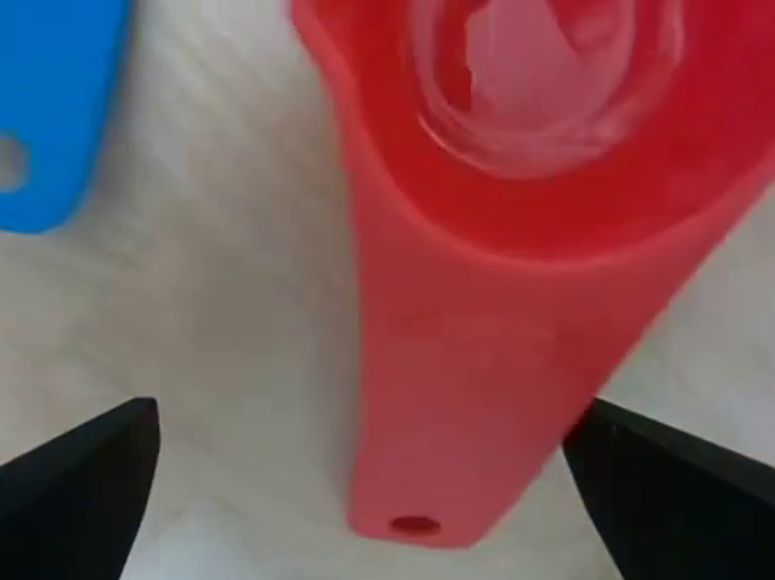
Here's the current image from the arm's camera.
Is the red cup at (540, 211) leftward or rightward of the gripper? right
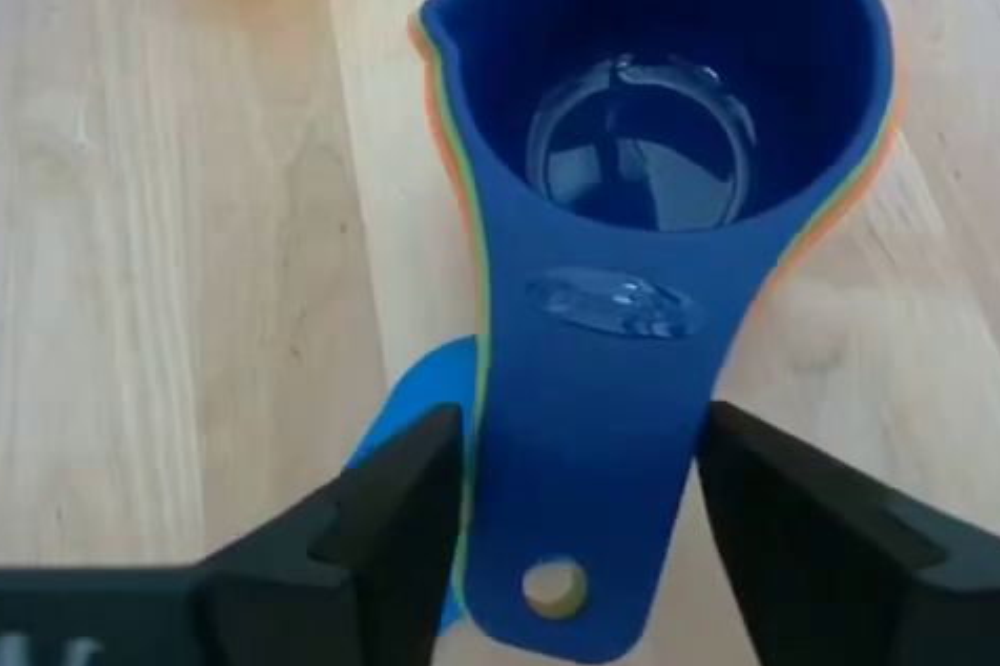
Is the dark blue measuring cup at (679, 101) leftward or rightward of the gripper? right
